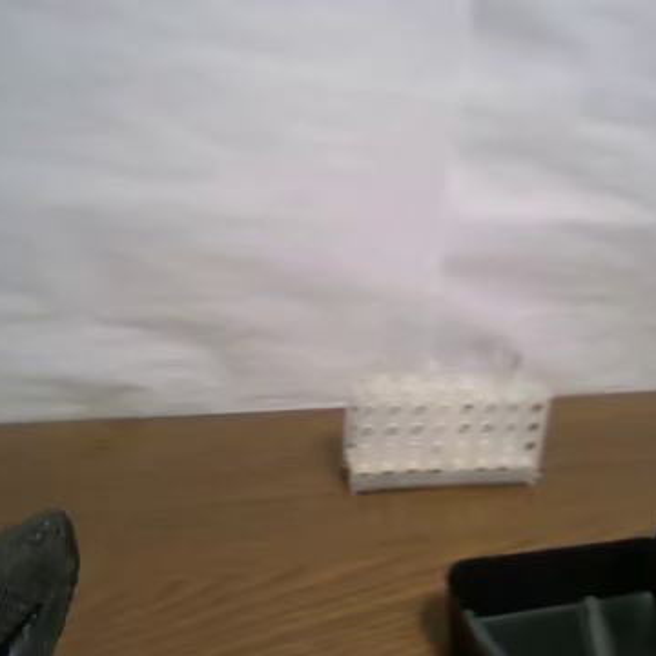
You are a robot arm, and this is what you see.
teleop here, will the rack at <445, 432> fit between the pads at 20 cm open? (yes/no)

yes

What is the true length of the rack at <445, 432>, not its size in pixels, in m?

0.191

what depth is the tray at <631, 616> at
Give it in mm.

398

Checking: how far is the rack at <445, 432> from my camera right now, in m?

0.527

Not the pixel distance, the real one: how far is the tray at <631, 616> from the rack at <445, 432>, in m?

0.197

